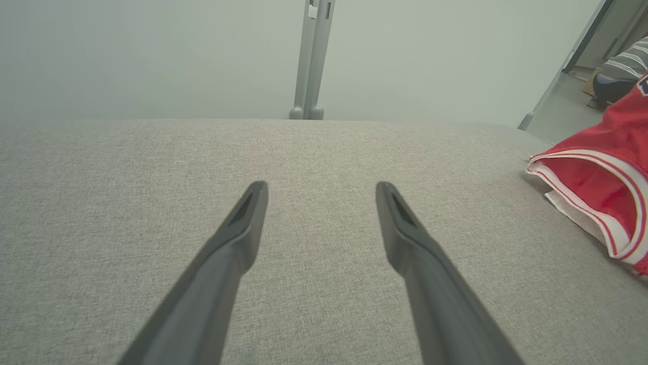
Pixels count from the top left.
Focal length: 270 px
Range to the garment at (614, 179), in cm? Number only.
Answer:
28.9
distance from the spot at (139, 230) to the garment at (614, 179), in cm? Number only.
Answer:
47.0
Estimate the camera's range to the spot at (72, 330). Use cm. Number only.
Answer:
15.1
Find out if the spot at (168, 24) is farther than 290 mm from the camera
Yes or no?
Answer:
yes
